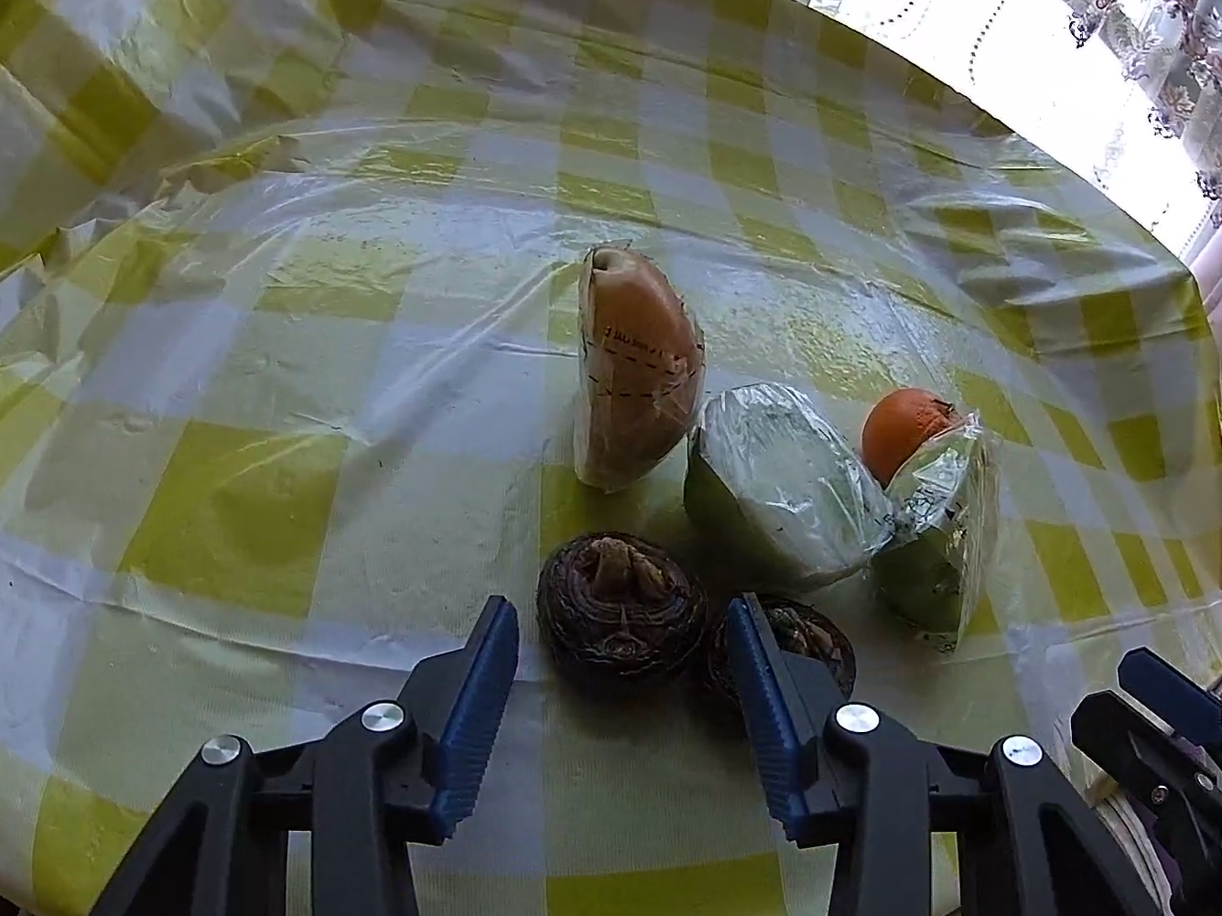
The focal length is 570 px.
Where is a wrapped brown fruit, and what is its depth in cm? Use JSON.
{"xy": [638, 378], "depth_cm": 12.6}
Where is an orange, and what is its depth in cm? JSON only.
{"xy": [903, 428], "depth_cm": 18.5}
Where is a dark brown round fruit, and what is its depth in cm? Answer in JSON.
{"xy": [620, 611], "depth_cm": 12.0}
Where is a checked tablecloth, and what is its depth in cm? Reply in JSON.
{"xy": [258, 378], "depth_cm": 15.1}
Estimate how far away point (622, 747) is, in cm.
12.1
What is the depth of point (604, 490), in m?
0.17
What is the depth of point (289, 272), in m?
0.18
